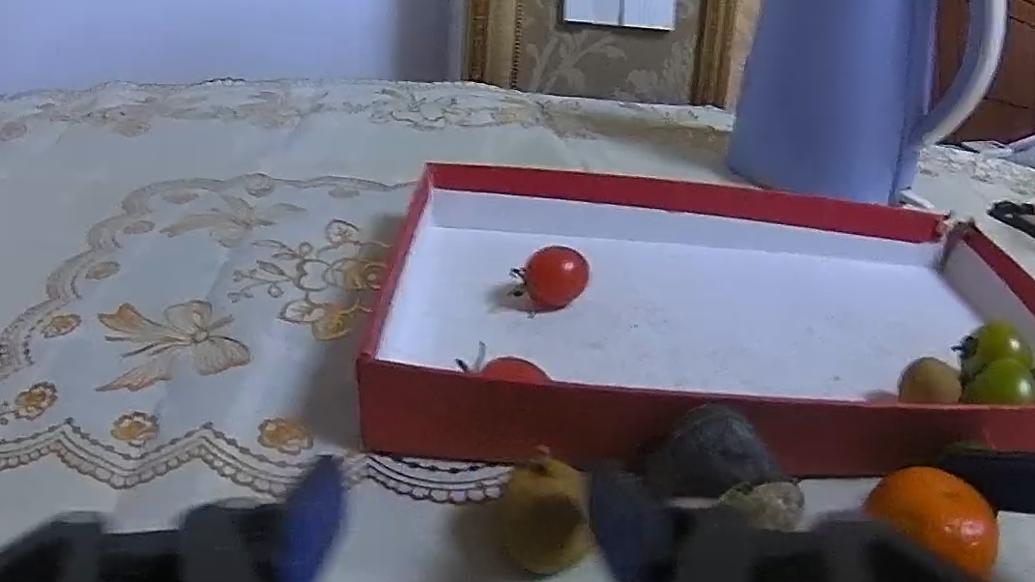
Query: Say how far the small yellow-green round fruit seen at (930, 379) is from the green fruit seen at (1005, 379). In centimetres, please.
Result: 3.2 centimetres.
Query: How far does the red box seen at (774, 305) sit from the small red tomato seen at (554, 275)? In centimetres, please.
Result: 11.1 centimetres.
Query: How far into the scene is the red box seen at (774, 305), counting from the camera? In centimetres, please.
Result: 31.4 centimetres.
